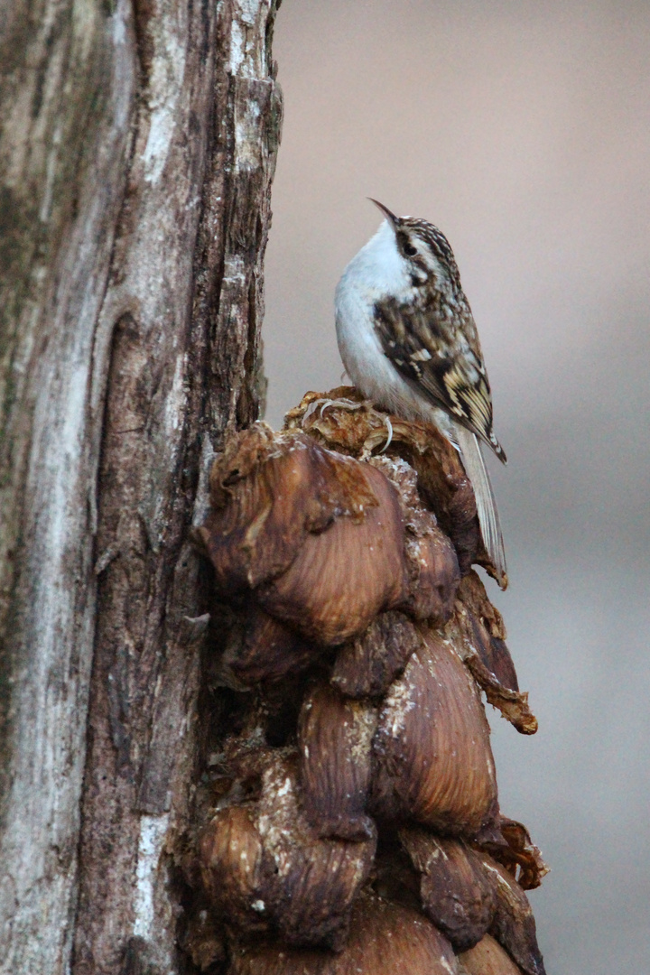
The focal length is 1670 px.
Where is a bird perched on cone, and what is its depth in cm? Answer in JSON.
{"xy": [420, 349], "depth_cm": 50.9}
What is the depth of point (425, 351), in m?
0.510
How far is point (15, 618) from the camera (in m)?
0.323
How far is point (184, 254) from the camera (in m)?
0.341
